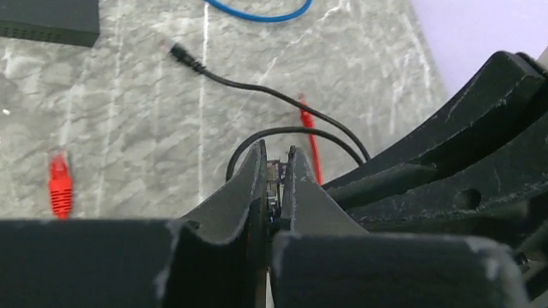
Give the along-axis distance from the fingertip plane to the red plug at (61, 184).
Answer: Around 3.9cm to go.
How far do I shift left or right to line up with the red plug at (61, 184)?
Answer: 15.0cm to the left, roughly.
